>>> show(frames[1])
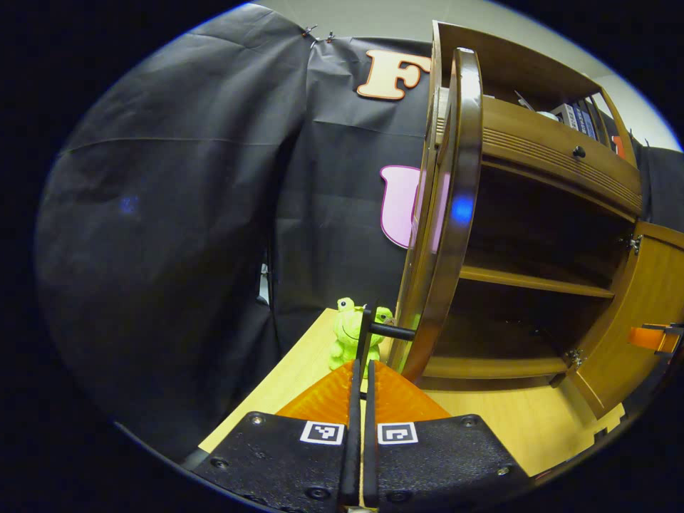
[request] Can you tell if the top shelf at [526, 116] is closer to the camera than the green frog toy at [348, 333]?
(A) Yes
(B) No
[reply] (A)
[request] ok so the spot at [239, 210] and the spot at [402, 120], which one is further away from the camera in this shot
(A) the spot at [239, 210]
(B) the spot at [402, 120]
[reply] (B)
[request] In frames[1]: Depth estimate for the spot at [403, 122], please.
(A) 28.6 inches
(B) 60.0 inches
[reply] (A)
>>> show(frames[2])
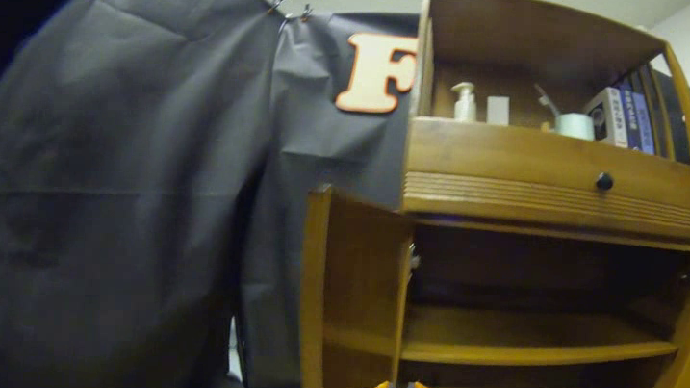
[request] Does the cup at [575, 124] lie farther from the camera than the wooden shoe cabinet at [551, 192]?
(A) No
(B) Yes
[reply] (B)
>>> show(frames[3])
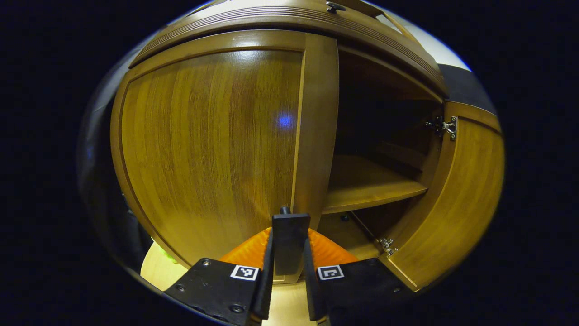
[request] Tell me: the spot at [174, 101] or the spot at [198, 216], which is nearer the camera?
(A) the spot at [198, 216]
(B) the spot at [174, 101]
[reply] (B)
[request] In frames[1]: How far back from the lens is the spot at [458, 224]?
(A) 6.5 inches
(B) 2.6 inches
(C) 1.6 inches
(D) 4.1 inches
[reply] (A)
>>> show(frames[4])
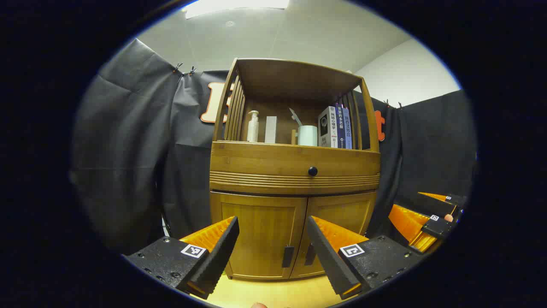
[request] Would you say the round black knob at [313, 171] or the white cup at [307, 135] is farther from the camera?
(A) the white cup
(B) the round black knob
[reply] (A)
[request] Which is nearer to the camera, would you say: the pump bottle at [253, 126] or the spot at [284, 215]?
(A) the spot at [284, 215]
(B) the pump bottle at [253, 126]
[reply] (A)
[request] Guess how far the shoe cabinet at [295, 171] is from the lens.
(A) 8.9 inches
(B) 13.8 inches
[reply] (B)
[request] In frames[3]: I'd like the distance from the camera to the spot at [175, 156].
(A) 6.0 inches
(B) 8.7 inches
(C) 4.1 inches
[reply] (C)
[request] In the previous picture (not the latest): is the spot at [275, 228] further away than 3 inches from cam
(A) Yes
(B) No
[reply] (A)
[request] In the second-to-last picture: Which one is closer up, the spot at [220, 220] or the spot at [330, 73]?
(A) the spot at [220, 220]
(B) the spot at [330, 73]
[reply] (B)
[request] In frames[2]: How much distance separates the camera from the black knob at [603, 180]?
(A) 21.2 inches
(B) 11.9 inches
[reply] (B)
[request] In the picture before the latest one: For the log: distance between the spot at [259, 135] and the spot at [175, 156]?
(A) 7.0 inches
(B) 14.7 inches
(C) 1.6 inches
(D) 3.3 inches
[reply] (D)
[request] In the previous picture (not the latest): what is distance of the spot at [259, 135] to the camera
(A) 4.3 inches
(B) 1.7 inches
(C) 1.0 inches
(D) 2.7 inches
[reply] (A)
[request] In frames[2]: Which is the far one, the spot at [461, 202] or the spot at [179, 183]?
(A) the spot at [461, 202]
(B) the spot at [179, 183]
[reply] (B)
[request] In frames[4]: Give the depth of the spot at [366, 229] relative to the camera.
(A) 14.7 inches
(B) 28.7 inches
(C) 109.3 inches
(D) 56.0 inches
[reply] (A)
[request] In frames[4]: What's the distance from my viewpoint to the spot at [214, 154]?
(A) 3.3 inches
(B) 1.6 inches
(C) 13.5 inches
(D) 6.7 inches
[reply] (C)
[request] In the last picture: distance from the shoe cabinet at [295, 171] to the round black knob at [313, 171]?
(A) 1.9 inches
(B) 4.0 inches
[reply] (A)
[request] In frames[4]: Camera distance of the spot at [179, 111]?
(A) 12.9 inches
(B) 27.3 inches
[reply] (B)
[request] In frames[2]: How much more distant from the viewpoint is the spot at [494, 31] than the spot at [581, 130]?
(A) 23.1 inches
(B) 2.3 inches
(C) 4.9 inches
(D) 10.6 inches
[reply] (C)
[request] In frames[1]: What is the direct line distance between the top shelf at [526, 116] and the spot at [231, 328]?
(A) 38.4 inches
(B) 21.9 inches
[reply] (A)
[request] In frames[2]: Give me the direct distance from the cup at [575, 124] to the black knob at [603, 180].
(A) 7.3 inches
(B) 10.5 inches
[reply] (B)
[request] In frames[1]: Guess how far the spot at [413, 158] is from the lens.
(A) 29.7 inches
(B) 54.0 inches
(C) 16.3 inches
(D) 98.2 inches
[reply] (A)
